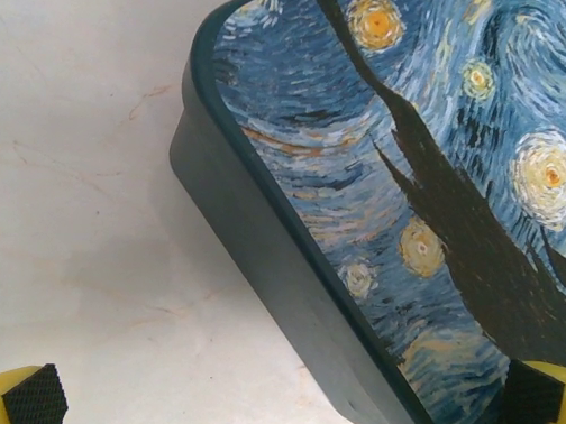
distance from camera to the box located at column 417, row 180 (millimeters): 94
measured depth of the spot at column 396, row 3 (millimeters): 96
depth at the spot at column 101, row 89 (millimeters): 143
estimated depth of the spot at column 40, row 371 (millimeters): 86
